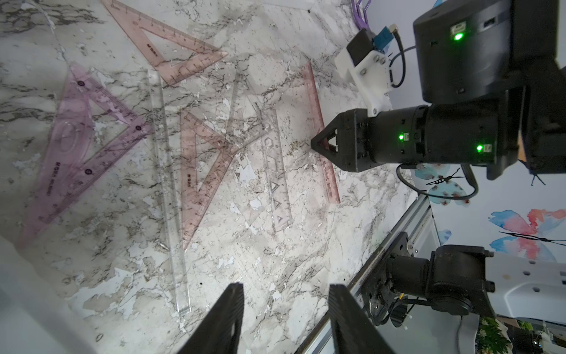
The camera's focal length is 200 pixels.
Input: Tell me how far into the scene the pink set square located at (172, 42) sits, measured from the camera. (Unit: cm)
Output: 21.0 cm
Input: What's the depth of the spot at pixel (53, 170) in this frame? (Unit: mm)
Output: 146 mm
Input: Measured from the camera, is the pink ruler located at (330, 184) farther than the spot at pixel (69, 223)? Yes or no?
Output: Yes
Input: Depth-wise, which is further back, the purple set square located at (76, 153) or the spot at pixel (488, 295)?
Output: The spot at pixel (488, 295)
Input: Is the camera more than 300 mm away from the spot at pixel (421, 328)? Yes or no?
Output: Yes
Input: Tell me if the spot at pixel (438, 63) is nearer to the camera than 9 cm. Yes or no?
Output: No
